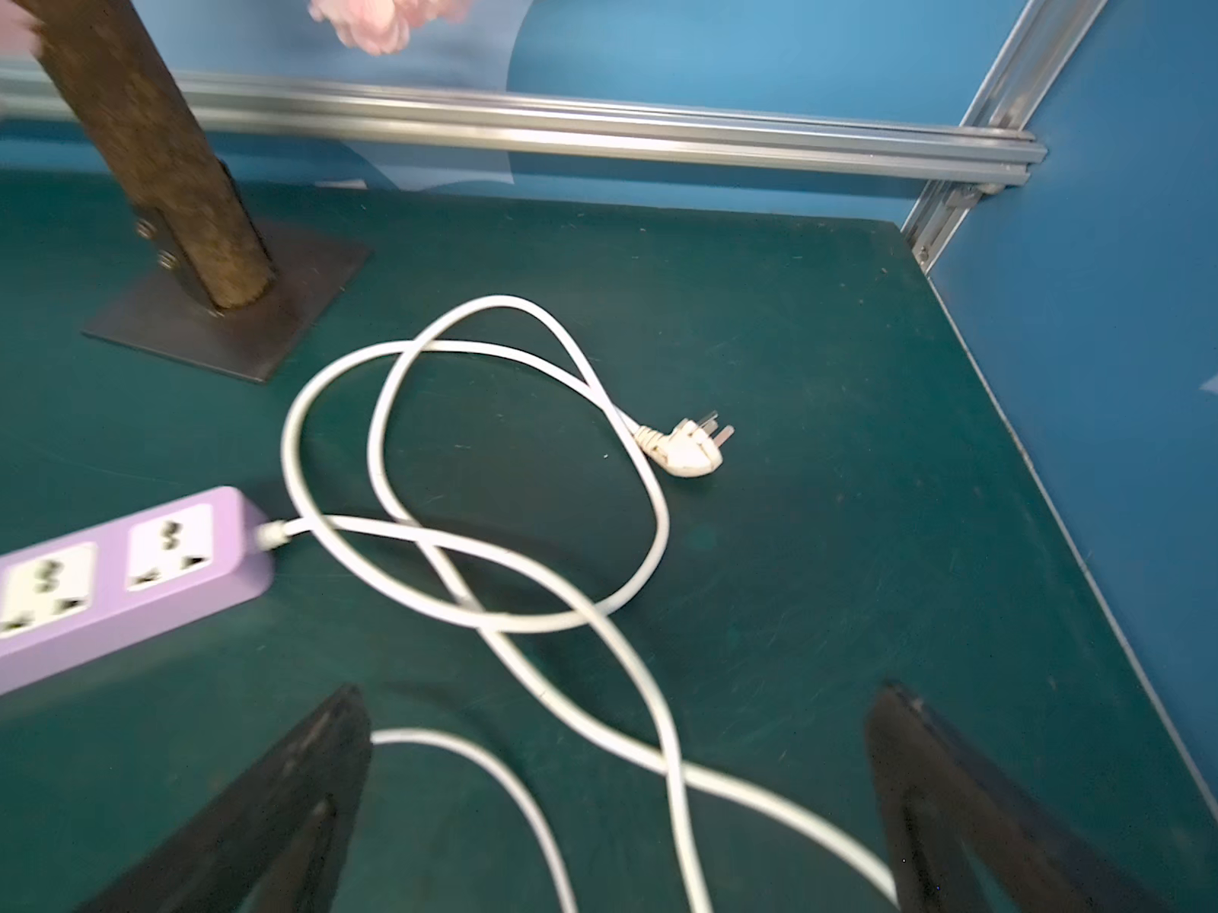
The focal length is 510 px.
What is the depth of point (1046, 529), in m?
0.34
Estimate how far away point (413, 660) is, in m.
0.26
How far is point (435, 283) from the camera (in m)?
0.42
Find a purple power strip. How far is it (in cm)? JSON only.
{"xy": [21, 616], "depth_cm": 23.5}
